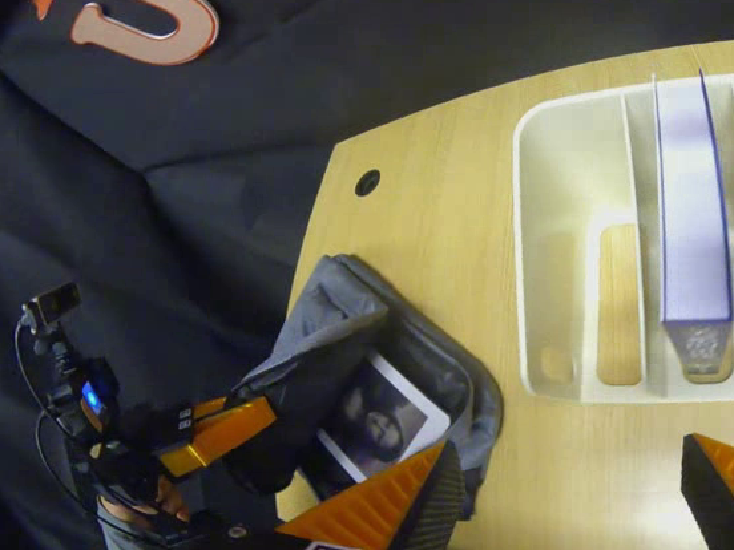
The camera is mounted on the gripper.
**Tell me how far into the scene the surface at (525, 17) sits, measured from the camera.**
~41.4cm

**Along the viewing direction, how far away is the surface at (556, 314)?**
~31.6cm

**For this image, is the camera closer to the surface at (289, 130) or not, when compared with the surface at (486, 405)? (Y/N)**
N

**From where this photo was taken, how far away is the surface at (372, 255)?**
~62.6cm

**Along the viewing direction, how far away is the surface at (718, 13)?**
~28.6cm

